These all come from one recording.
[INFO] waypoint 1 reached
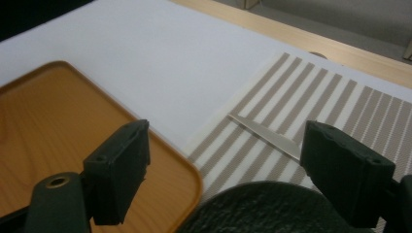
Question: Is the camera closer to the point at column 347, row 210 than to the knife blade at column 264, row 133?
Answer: yes

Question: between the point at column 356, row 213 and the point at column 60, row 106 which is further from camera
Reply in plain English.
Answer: The point at column 60, row 106.

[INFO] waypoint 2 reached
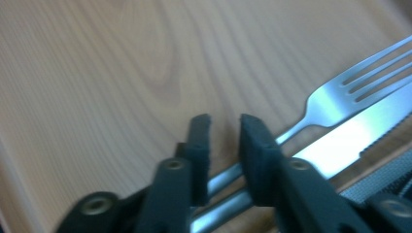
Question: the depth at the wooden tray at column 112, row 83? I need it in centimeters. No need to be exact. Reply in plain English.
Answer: 13 cm or so.

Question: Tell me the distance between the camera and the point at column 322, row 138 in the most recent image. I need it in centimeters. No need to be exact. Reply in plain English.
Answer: Roughly 12 cm.

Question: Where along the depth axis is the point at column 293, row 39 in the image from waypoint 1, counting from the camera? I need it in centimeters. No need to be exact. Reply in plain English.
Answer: Approximately 41 cm.

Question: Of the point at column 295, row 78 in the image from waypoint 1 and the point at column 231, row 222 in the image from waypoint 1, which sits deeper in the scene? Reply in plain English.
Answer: The point at column 295, row 78 in the image from waypoint 1 is farther.

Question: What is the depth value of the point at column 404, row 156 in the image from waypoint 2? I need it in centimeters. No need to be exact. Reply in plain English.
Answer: Its depth is about 11 cm.

